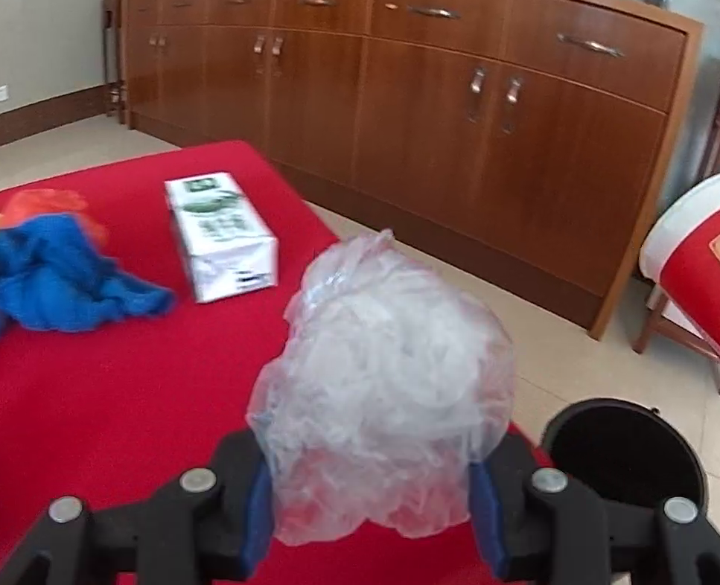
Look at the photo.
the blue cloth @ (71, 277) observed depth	23.3 cm
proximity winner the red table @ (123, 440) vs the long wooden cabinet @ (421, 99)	the red table
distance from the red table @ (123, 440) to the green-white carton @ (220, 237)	13.6 cm
